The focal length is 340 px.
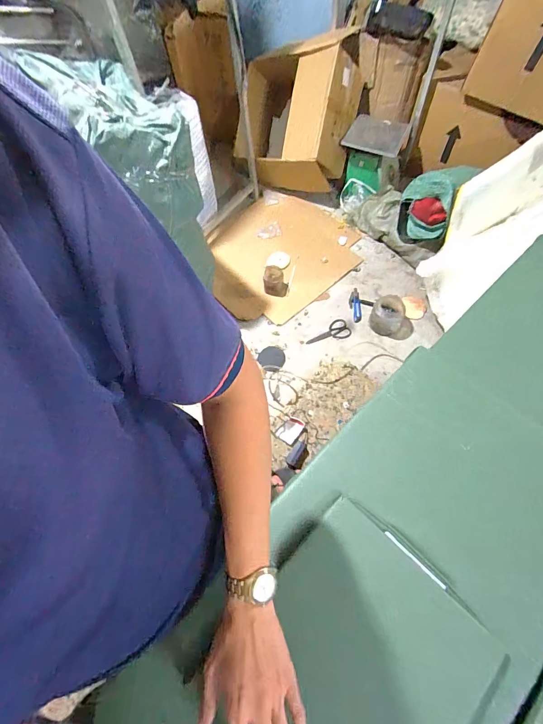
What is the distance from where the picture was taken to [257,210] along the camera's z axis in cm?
182.6

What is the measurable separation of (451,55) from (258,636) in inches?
80.59

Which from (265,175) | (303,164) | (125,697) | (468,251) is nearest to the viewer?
(125,697)

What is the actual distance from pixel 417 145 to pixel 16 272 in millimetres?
1849

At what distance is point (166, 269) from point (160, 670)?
53.1 cm

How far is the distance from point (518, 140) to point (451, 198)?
0.36 metres

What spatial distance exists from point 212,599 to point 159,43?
2.24 meters

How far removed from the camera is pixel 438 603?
1.433 ft

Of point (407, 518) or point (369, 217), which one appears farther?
point (369, 217)

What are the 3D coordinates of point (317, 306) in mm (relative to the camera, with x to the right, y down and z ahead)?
(218, -260, 1595)

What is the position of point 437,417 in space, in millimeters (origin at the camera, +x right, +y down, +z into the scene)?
(266, 89, 544)

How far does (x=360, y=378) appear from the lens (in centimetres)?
139.1

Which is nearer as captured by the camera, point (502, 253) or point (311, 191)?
point (502, 253)

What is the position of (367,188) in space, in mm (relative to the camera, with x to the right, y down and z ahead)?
(474, -858, 1673)

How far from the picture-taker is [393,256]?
5.281 feet

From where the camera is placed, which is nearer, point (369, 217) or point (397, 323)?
point (397, 323)

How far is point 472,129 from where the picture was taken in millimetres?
1427

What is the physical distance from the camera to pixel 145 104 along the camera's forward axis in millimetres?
1055

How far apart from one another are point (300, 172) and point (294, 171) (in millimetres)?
34

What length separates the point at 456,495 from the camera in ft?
1.60

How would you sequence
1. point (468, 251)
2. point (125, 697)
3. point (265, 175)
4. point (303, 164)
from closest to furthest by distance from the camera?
point (125, 697), point (468, 251), point (303, 164), point (265, 175)

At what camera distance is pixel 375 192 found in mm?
1655

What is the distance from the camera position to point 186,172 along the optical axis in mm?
1047
